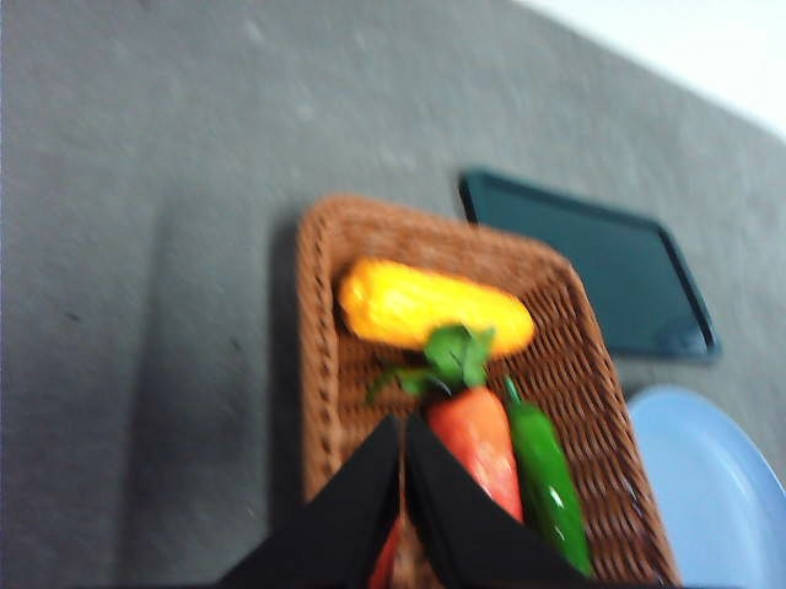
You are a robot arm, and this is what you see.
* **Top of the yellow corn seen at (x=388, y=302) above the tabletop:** 6.3 cm
